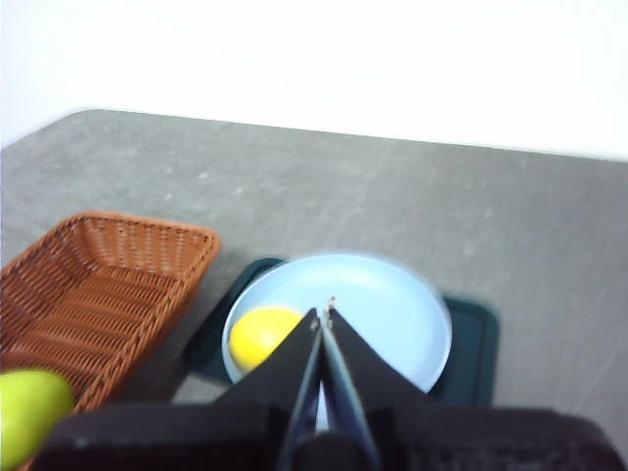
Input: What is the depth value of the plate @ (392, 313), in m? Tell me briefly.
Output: The camera sees the plate @ (392, 313) at a depth of 0.428 m.
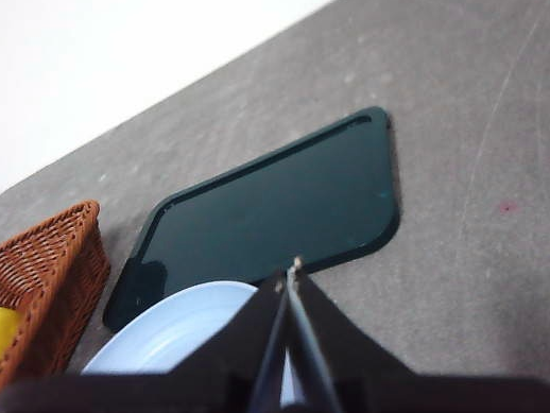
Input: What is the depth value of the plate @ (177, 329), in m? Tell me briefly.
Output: The camera sees the plate @ (177, 329) at a depth of 0.333 m.
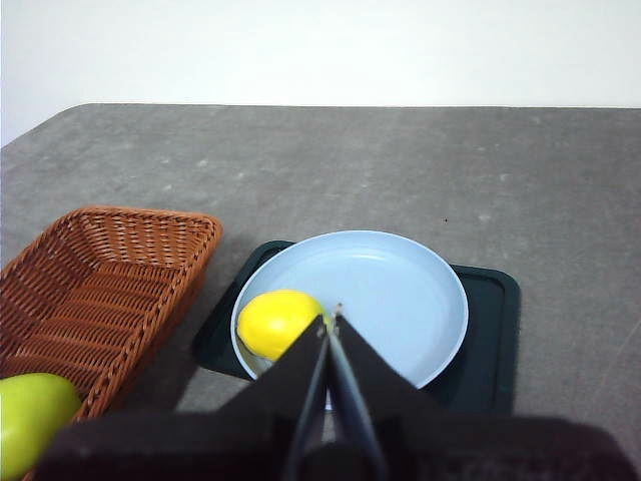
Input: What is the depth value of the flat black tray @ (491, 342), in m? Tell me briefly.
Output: The camera sees the flat black tray @ (491, 342) at a depth of 0.368 m.
